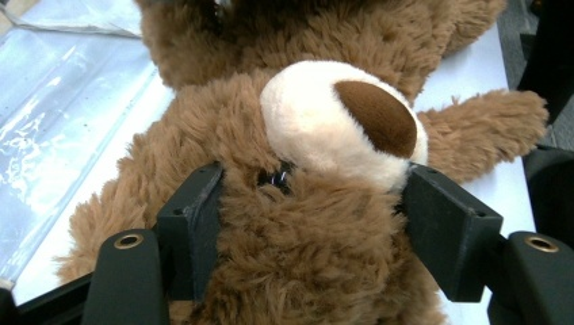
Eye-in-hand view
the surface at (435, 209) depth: 7.7 cm.
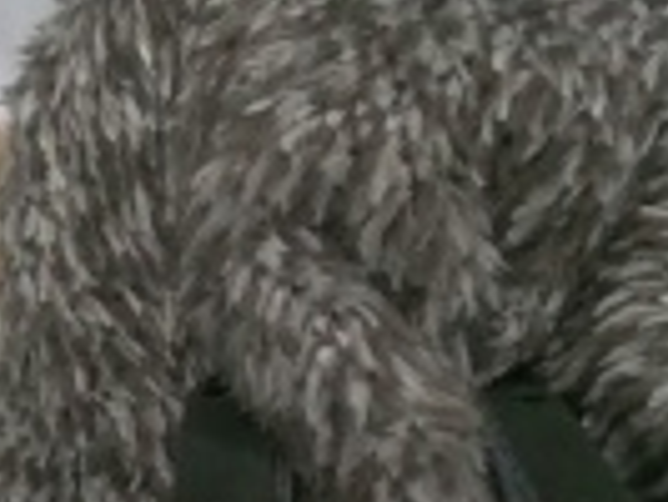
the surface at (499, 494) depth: 8.2 cm.
